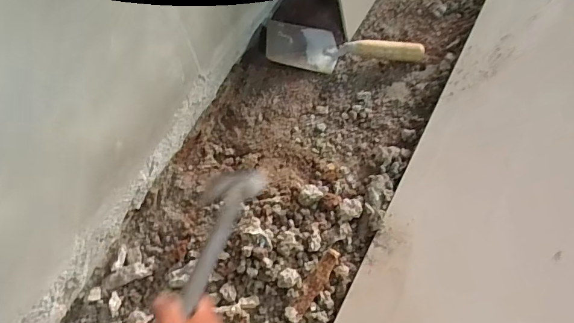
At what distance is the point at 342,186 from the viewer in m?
0.684

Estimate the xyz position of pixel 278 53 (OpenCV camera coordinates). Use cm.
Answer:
(-1.5, -19.4, 76.6)

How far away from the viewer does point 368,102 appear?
0.757 meters

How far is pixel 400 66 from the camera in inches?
31.06

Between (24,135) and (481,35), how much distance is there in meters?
0.737

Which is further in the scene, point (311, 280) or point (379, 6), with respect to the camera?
point (379, 6)

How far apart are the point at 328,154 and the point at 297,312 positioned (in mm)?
260

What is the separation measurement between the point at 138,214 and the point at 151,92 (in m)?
0.215

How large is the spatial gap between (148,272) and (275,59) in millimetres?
415

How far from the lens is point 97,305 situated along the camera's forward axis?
2.035 feet

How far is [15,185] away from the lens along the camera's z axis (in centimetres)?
42.2

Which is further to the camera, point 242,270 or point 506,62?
point 506,62

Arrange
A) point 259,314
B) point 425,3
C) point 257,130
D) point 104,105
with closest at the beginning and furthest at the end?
point 104,105 → point 259,314 → point 257,130 → point 425,3

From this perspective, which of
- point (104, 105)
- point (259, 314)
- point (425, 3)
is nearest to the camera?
point (104, 105)

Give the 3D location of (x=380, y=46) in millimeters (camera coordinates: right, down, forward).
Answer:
(166, -204, 755)

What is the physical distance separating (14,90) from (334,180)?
0.452 m

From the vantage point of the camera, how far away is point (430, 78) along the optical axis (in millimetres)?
770

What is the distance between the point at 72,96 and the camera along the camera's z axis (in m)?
0.439

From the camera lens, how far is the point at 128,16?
457 millimetres

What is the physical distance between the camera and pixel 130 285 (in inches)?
25.02

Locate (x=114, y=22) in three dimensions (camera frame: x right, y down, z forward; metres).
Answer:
(-0.181, -0.145, 0.444)

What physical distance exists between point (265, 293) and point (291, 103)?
334mm

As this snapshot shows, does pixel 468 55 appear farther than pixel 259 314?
Yes
